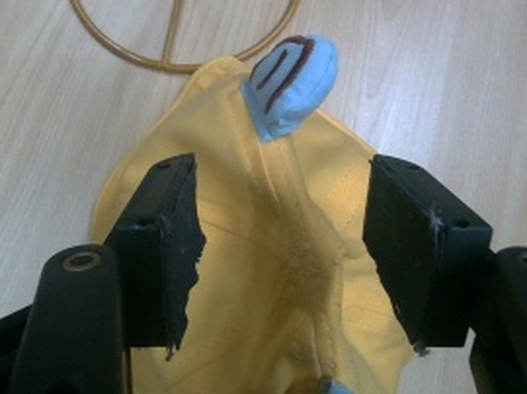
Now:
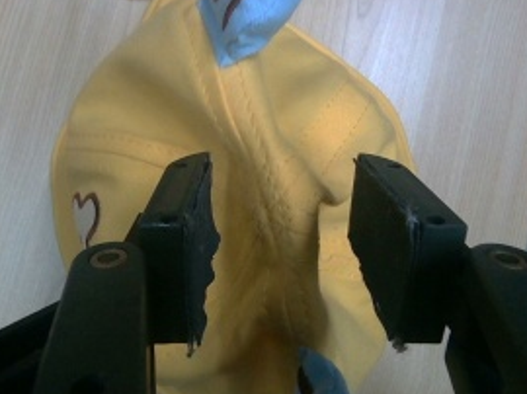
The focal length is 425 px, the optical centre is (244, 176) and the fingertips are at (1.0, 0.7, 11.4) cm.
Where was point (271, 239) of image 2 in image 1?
[302, 284]
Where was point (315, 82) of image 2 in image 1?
[334, 154]
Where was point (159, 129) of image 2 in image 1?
[202, 189]
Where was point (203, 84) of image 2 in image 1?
[248, 156]
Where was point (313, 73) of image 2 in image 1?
[332, 146]
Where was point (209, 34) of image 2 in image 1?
[252, 114]
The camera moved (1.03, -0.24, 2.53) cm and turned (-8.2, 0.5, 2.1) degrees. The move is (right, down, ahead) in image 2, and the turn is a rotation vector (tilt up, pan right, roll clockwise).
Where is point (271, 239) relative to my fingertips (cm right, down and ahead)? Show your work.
In image 1: (302, 284)
Lens distortion: small
Without the rotation = (302, 284) rotated by (8.2, -0.5, -2.1) degrees = (300, 219)
Parallax in x = 300 - 271 = 29 px
Pixels from centre = 300 - 244 = 56 px
Depth = (focal length * move right - pixels from centre * move ahead) / parallax = (425 * 1.03 - 56 * 2.53) / 29 = (437.75 - 141.68) / 29 = 296.07 / 29 = 10.2 cm
Right of the camera = (x - centre x) * depth / focal length = (271 - 244) * 10.2 / 425 = 0.6 cm
Down from the camera = (y - centre y) * depth / focal length = (239 - 176) * 10.2 / 425 = 1.5 cm
Offset = (right, down, depth) - fingertips = (0.6, 1.5, 10.2) - (1.0, 0.7, 11.4) = (-0.4, 0.8, -1.2) cm
Is that point where the fingertips would close? yes
